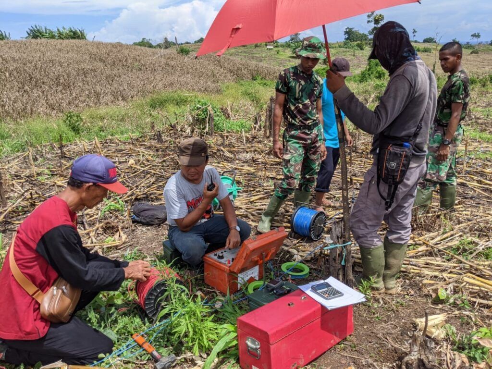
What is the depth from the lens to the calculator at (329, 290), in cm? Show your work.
Edges: (310, 287), (343, 294)
True size across the view ≈ 24.5 cm
Size in the image = √((343 - 310)² + (294 - 287)²) = 34 px
Focal length ≈ 390 px
Distance from the camera = focal length × true size / size in the image = 390 × 24.5 / 34 = 281.0 cm
